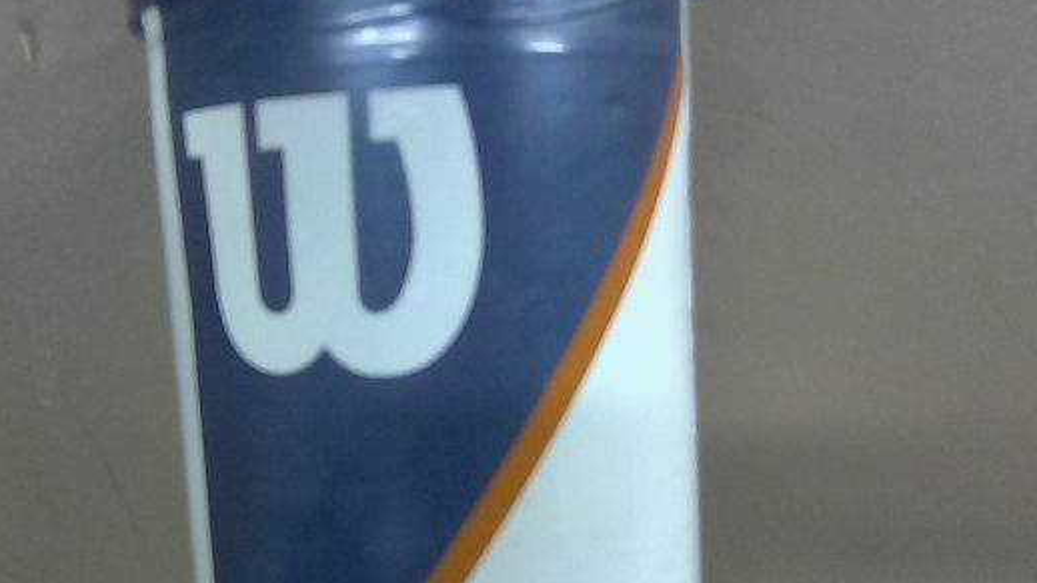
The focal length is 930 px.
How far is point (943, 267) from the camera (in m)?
0.186
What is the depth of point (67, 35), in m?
0.166
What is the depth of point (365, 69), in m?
0.098
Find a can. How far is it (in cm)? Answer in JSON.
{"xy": [421, 85], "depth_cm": 9.8}
